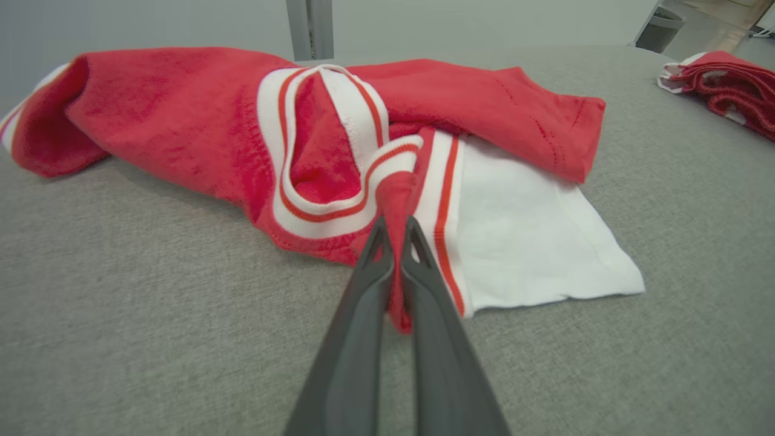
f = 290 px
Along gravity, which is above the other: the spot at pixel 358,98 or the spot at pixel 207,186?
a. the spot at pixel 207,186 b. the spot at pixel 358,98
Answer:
b.
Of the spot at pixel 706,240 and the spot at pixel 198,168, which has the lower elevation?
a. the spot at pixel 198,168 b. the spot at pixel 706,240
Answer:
b.
